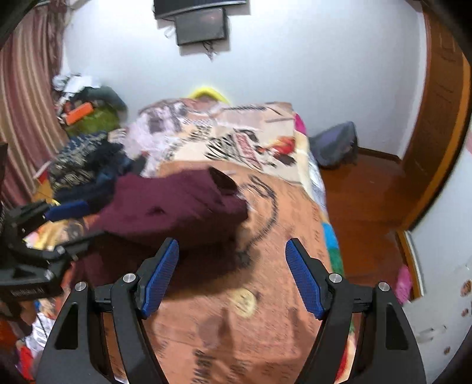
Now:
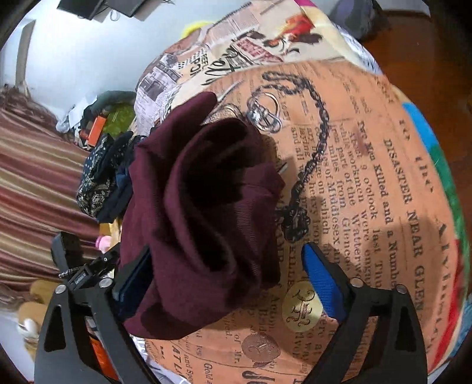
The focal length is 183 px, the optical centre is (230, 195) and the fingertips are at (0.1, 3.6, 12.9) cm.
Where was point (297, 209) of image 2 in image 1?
[245, 254]
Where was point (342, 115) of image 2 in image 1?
[284, 218]
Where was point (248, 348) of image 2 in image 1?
[202, 330]
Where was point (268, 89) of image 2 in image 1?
[250, 187]
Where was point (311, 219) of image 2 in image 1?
[252, 260]
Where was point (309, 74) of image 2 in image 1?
[276, 188]
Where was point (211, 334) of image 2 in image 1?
[174, 315]
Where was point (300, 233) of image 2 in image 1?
[244, 265]
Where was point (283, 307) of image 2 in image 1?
[231, 300]
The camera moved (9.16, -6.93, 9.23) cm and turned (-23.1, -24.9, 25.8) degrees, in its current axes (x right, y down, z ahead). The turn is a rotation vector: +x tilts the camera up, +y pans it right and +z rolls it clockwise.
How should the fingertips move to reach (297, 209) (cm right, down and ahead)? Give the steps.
Same point in image 1: (245, 254)
Lens distortion: small
Without the rotation = (245, 254) rotated by (23.1, 24.9, -25.8) degrees = (341, 149)
Disparity in y = 149 - 209 = -60 px
Pixels from centre = 149 - 195 = -46 px
Depth = (focal length * move down - pixels from centre * move ahead) / disparity = (183 * (-6.93) - (-46) * 9.23) / (-60) = (-1268.19 - (-424.58)) / (-60) = -843.61 / (-60) = 14.1 cm
Right of the camera ~ 5.5 cm
Down from the camera ~ 1.1 cm
From the fingertips = (right, down, depth) - fingertips = (5.5, 1.1, 14.1) - (0.1, 3.6, 12.9) = (5.4, -2.5, 1.2) cm
Would the fingertips close on that exact spot? no
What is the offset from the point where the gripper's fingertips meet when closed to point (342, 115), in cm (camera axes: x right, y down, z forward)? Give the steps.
Same point in image 1: (284, 218)
Lens distortion: too large to triangulate
Estimated depth ~ 14.1 cm
Right of the camera ~ 11.0 cm
Down from the camera ~ -7.9 cm
From the fingertips = (right, down, depth) - fingertips = (11.0, -7.9, 14.1) - (0.1, 3.6, 12.9) = (10.9, -11.5, 1.2) cm
Would the fingertips close on that exact spot? no
